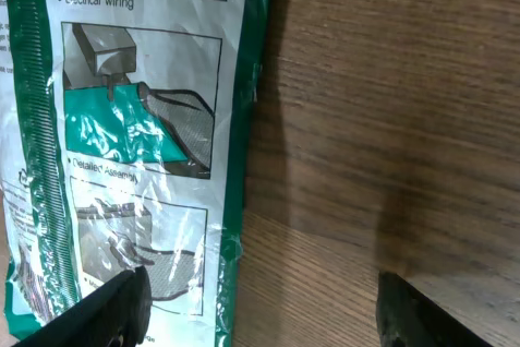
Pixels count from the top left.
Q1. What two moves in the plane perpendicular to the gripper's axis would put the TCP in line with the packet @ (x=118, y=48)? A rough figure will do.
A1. It's 38 millimeters left and 59 millimeters up.

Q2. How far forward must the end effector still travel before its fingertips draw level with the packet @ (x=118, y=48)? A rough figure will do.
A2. Roughly 31 millimeters.

